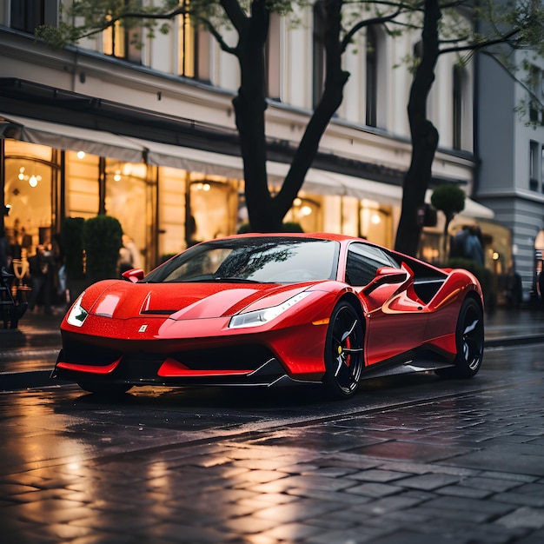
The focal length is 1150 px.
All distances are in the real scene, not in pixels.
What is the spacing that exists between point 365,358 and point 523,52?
3644 centimetres

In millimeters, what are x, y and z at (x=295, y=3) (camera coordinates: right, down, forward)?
(638, -7430, 31812)

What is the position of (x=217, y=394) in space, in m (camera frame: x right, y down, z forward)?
(-0.42, 0.94, 8.86)

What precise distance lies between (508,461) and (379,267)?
4.01m

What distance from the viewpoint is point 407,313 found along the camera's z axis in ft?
31.1

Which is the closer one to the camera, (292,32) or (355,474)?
(355,474)

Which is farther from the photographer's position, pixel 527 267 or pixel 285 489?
pixel 527 267

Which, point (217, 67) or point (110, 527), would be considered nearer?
point (110, 527)

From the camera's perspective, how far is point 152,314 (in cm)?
793

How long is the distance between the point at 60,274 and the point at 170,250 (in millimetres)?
4167

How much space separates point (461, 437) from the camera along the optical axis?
651cm

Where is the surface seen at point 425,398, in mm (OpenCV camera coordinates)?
(1188, 979, 8891)

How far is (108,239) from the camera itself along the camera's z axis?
61.7 ft

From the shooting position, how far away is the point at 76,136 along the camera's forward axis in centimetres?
2028

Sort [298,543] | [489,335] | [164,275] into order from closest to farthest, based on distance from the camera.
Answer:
[298,543]
[164,275]
[489,335]

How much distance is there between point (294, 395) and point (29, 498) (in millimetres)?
4324

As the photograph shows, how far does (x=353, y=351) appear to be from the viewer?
852cm

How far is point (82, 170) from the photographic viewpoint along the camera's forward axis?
23.8 m

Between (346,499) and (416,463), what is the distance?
989mm

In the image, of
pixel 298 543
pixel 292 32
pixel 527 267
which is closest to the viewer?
pixel 298 543

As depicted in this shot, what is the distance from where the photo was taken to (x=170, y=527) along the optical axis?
4.09 metres

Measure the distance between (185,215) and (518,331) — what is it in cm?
979

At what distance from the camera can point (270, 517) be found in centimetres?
425
